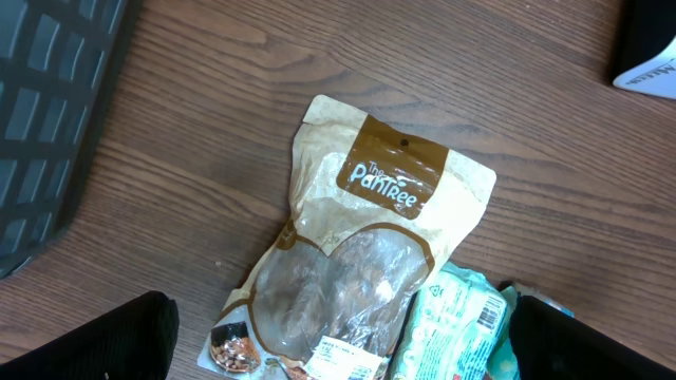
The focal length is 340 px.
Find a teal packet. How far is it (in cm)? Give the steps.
Location: (451, 333)
Edges: (410, 317), (493, 347)
Span in the image = √((493 - 410)² + (347 - 317)²) = 88 px
Actual span ≈ 7.0 cm
Depth = focal length × actual span / span in the image = 340 × 7.0 / 88 = 27.0 cm
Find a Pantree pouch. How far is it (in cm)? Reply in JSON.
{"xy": [391, 193], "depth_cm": 25.2}
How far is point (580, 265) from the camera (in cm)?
29.9
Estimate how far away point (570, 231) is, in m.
0.297
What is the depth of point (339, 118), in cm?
26.4
